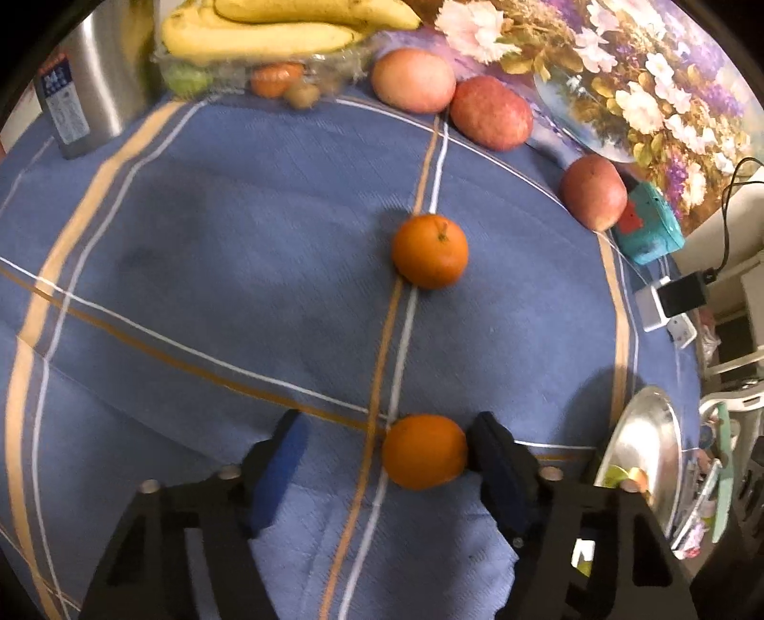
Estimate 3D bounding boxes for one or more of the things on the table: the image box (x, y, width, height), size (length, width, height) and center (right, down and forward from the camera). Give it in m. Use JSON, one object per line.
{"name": "orange fruit", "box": [382, 414, 85, 76], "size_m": [0.033, 0.030, 0.029], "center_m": [0.015, 0.059, 0.113]}
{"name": "orange fruit", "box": [392, 214, 76, 75], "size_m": [0.036, 0.030, 0.028], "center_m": [0.022, -0.027, 0.145]}

